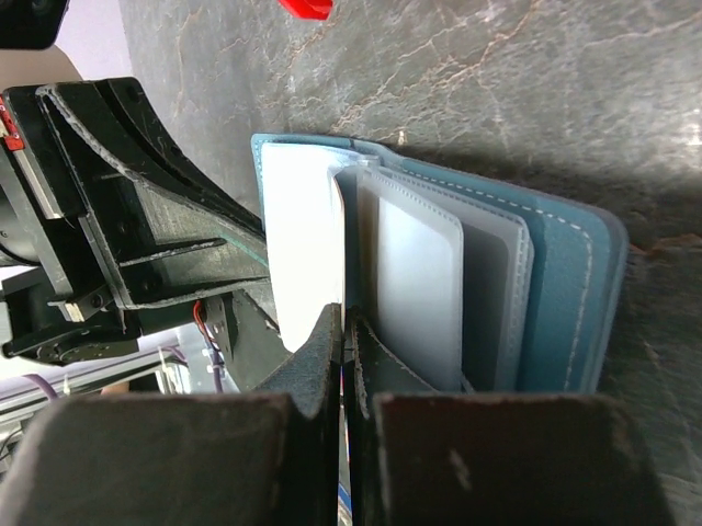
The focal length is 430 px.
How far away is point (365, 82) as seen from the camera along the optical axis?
0.442 ft

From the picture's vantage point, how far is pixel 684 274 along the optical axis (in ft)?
0.236

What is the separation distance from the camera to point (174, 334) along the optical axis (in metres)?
0.695

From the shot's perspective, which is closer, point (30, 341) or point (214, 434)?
point (214, 434)

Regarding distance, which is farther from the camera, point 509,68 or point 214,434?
point 509,68

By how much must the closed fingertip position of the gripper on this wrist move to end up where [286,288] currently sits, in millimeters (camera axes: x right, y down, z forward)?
(-25, -7, 40)

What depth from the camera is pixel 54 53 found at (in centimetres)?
19.5

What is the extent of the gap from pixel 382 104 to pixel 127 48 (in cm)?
52.5

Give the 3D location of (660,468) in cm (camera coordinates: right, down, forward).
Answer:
(6.1, 4.0, 8.3)

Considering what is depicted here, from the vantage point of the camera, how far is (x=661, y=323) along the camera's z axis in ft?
0.253

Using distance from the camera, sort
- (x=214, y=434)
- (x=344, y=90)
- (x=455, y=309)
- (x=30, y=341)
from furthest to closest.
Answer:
(x=30, y=341) > (x=344, y=90) > (x=455, y=309) > (x=214, y=434)

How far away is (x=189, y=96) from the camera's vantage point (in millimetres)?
324

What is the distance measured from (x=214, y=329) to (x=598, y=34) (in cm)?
37.7

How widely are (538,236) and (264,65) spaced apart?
161mm

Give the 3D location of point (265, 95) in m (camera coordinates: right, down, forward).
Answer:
(-0.039, -0.080, 0.202)

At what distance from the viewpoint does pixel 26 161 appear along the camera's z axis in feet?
0.549

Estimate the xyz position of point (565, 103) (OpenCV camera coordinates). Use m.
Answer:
(0.042, -0.031, 0.083)

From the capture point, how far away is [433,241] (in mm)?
93

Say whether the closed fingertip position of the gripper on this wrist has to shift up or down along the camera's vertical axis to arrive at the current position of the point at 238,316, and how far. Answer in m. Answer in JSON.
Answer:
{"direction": "down", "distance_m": 0.023}

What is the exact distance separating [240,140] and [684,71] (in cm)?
21.8

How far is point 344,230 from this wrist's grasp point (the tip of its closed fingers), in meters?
0.033

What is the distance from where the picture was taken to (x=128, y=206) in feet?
0.638

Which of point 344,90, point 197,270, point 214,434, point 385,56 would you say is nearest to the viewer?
point 214,434

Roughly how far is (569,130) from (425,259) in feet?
0.126

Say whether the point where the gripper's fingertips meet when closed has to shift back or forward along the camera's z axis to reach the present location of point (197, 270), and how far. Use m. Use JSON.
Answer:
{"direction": "forward", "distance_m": 0.055}

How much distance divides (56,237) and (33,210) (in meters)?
0.014

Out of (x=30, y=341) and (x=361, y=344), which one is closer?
(x=361, y=344)
